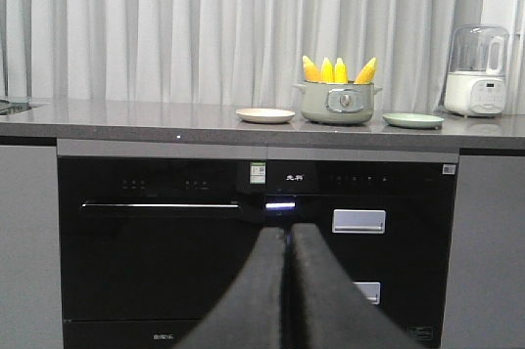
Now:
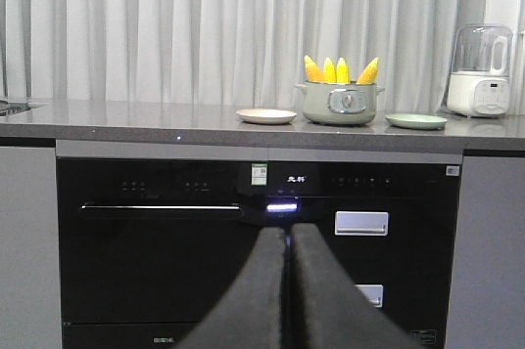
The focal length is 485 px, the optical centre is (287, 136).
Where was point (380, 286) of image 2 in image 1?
[377, 284]
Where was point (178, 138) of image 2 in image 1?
[178, 137]
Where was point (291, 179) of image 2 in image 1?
[289, 178]
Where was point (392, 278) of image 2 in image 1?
[389, 275]
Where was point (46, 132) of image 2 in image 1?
[47, 131]
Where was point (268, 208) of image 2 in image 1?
[267, 206]
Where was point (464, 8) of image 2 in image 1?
[461, 8]
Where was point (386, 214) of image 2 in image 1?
[383, 212]
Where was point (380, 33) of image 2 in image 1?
[378, 33]
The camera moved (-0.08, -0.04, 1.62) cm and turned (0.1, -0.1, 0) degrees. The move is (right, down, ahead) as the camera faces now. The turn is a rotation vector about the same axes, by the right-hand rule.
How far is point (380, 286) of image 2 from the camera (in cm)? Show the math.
Same point in image 1: (377, 284)
Lens distortion: small
Without the rotation = (377, 284) rotated by (-0.1, 0.1, 0) degrees = (378, 285)
Disparity in x = 378 - 380 = -2 px, too small to triangulate
Estimated depth ≈ 152.1 cm
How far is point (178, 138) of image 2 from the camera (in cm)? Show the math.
Same point in image 1: (178, 137)
Lens distortion: small
Without the rotation = (178, 137) rotated by (-0.1, 0.1, 0) degrees = (179, 138)
Disparity in x = 179 - 178 = 1 px, too small to triangulate
Estimated depth ≈ 137.0 cm
